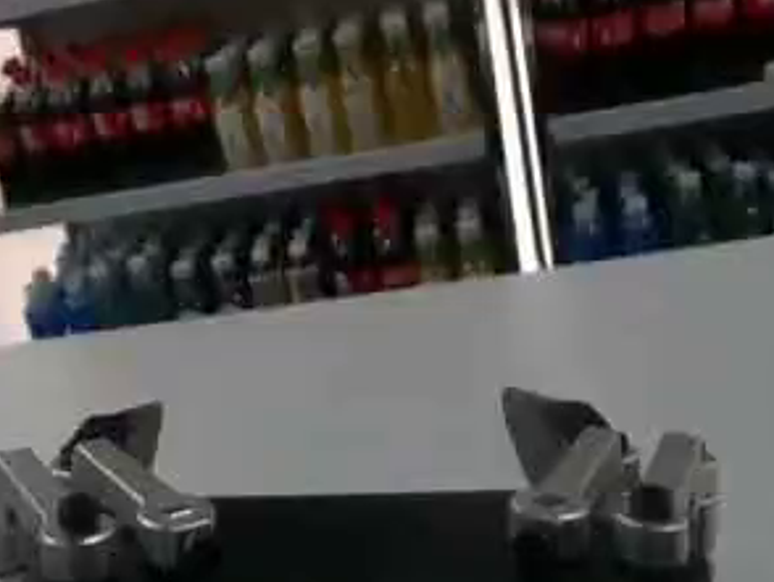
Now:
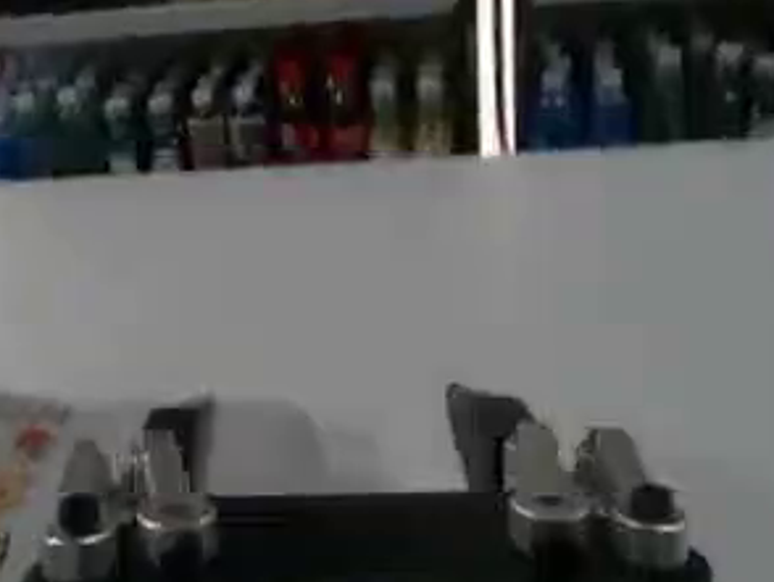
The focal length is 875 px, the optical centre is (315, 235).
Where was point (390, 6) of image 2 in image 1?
[426, 158]
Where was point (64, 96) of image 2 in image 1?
[133, 263]
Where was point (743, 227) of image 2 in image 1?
[734, 310]
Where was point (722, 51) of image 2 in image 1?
[738, 170]
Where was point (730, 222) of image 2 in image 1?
[723, 307]
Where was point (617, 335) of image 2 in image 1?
[629, 402]
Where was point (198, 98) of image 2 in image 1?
[257, 255]
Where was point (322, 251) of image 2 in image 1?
[380, 360]
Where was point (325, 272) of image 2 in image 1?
[384, 376]
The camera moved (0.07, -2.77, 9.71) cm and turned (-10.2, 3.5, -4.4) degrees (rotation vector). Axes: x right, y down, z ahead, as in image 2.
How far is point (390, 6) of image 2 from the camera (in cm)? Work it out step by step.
Match in image 1: (426, 158)
Lens distortion: small
Corrected for the turn = (426, 158) rotated by (10.2, -3.5, 4.4) degrees = (386, 5)
Parallax in x = 386 − 390 = -4 px, too small to triangulate
Depth ≈ 124.0 cm
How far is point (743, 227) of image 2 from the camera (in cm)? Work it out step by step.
Match in image 1: (734, 310)
Lens distortion: small
Corrected for the turn = (734, 310) rotated by (10.2, -3.5, 4.4) degrees = (668, 183)
Parallax in x = 668 − 743 = -75 px
Pixels from centre = 668 − 315 = 353 px
Depth = (focal length × move right − pixels from centre × move ahead) ÷ parallax = (875 × 0.07 − 353 × 9.71) ÷ (-75) = (61.25 − 3427.63) ÷ (-75) = -3366.38 ÷ (-75) = 44.9 cm
